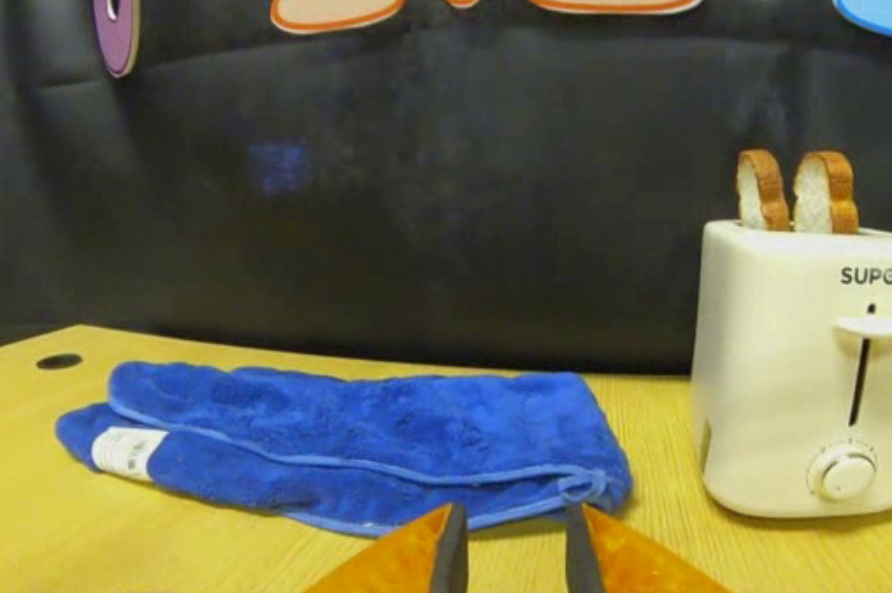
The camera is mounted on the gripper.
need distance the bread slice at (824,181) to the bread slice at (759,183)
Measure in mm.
50

